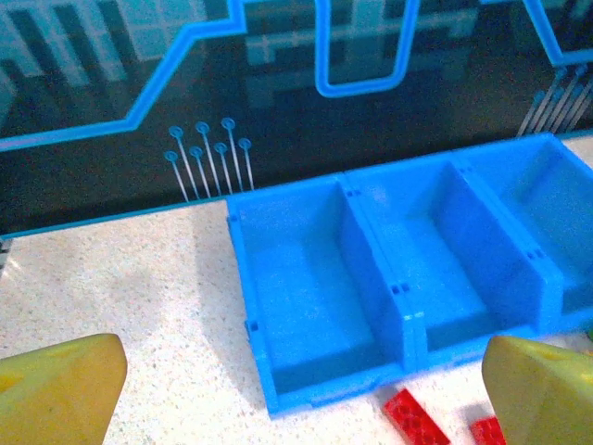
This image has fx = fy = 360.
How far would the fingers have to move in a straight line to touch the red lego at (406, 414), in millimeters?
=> 339 millimeters.
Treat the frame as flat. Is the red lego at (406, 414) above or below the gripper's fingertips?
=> Below.
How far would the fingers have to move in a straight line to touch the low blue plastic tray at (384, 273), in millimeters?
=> 291 millimeters.
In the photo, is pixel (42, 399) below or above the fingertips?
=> Below.
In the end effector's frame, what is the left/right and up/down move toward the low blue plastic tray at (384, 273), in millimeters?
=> Right: 84 millimeters, down: 142 millimeters.
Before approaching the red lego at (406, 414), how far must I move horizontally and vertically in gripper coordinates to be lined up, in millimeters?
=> Right: 109 millimeters, down: 271 millimeters.
